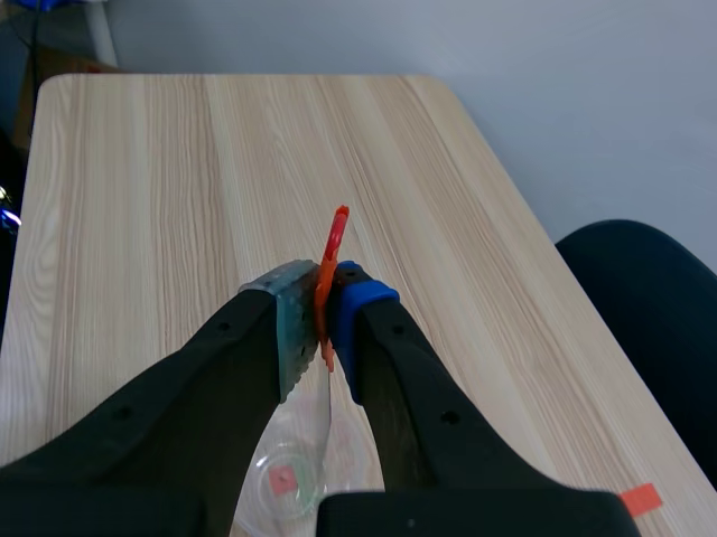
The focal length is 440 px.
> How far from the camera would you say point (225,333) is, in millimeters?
87
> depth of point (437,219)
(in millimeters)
547
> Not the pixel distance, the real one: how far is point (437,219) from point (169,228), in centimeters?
31.0
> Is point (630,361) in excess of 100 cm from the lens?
No.
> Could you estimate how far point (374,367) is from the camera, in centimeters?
9.1
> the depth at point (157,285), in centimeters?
42.4
